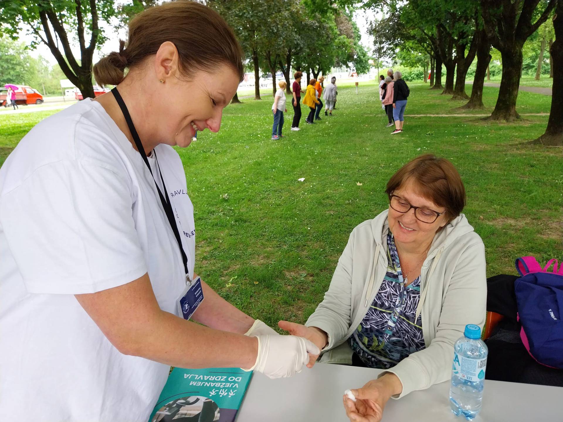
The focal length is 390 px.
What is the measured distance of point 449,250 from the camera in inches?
72.9

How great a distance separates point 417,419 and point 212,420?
632mm

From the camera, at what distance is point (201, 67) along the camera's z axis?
43.6 inches

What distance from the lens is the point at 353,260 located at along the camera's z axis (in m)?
2.03

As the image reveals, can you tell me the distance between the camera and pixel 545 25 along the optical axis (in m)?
33.9

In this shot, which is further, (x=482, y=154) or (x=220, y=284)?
(x=482, y=154)

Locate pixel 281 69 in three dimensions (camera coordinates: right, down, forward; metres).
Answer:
(0.04, -11.97, 33.28)

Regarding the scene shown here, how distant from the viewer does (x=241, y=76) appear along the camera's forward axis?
1282 millimetres

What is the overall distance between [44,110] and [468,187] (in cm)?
2601

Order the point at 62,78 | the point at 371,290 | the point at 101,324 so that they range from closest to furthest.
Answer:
the point at 101,324 → the point at 371,290 → the point at 62,78

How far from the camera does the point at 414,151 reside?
8.78 m

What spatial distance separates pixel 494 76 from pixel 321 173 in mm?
65267

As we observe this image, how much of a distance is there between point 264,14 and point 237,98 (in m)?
6.99

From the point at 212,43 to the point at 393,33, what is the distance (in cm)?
3306

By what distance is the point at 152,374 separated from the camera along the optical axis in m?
1.19

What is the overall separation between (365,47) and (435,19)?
169 feet

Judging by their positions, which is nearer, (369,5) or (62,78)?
(369,5)

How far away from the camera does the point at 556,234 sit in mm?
4559

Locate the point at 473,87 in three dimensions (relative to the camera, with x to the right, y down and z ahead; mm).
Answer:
(8130, -5248, 16703)

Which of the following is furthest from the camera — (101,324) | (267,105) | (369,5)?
(267,105)

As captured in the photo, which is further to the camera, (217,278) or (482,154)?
(482,154)

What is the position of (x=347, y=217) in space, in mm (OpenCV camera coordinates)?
(901, 94, 5352)

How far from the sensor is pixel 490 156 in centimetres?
798
